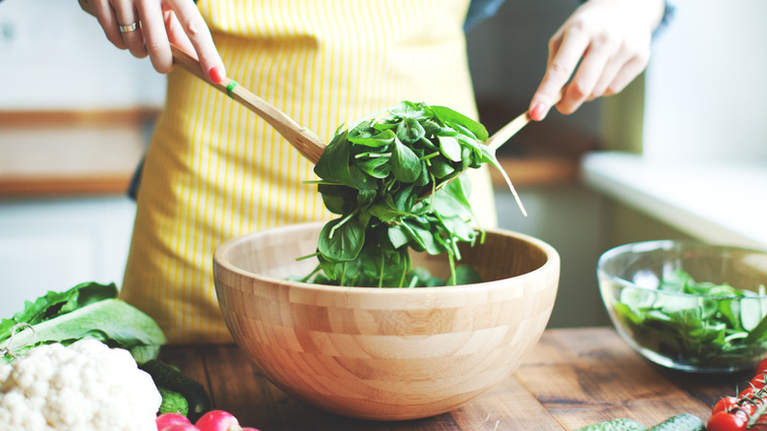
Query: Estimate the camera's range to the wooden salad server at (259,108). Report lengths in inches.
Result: 37.5 inches.
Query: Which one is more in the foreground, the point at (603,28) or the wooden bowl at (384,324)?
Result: The wooden bowl at (384,324).
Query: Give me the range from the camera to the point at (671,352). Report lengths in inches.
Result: 40.1 inches.
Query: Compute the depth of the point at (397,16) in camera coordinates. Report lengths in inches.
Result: 47.8 inches.
